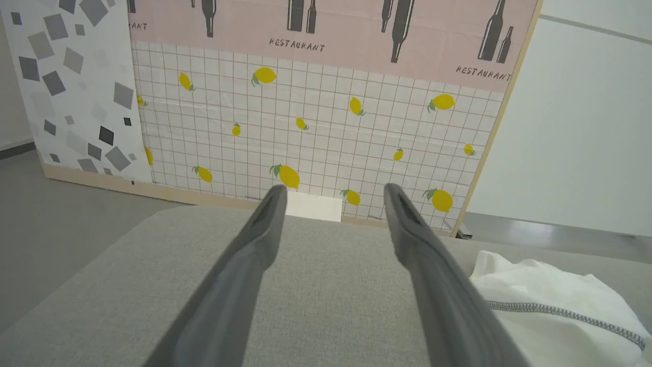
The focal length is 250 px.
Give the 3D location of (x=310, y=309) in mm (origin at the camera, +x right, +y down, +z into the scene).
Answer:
(-16, 149, 273)

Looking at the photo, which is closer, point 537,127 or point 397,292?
point 397,292

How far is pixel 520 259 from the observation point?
0.41 meters

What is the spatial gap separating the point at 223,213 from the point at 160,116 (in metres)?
0.69

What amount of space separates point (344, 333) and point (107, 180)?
1255 mm

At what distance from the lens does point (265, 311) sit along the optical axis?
0.27 m

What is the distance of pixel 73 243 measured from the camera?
0.78m

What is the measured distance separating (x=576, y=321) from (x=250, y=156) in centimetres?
91.7

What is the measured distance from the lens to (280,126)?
88.3cm

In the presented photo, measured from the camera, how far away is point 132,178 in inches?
40.59

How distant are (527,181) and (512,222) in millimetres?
225

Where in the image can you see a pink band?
(331, 25)

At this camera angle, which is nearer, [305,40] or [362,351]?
[362,351]

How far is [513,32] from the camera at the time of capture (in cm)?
71.5

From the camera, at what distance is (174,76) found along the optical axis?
2.773ft

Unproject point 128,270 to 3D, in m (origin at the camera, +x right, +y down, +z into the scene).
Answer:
(-0.249, 0.123, 0.306)

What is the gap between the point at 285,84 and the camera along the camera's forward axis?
82.4 cm

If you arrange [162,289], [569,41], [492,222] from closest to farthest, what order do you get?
[162,289] < [569,41] < [492,222]
